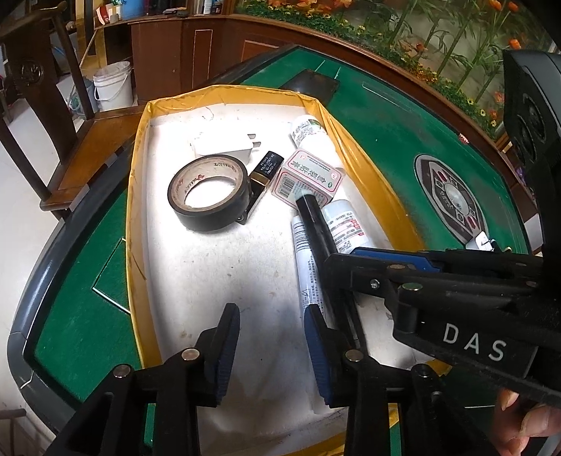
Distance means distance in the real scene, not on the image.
The vector from point (x=426, y=224) to point (x=132, y=350) has a length of 309 millimeters.
Relative to the camera, point (x=145, y=193) sits at a depth of 156 millimeters.
The difference in camera distance, point (x=426, y=224) minus point (x=204, y=136), is 64 millimeters.
The depth at point (x=278, y=317) is 144 millimeters.
